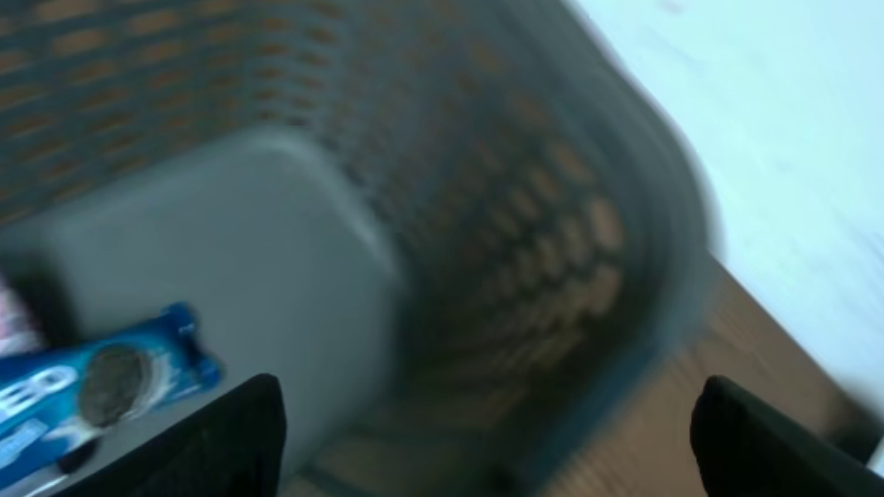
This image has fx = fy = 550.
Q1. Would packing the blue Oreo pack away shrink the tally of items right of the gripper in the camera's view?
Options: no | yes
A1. no

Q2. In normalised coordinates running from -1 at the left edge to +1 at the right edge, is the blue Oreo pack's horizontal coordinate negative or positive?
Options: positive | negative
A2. negative

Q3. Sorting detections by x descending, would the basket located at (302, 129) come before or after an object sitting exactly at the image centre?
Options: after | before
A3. after

